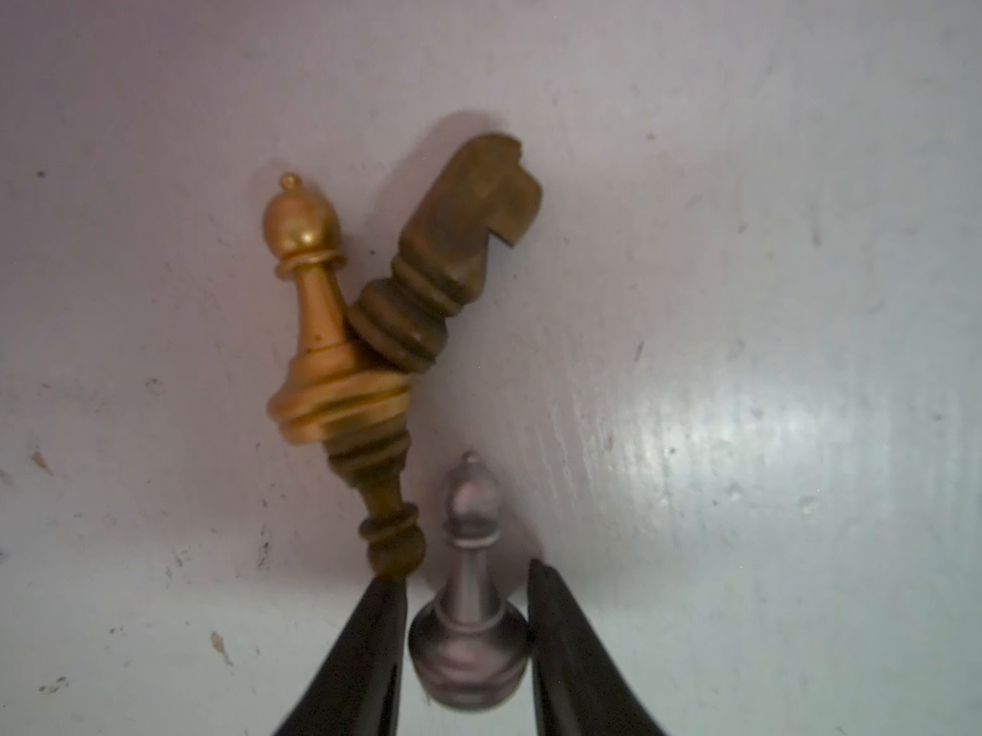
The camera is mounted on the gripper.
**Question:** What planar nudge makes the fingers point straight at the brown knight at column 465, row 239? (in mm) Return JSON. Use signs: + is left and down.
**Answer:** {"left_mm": 0, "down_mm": -73}

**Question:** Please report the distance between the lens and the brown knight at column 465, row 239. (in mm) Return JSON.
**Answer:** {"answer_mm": 67}

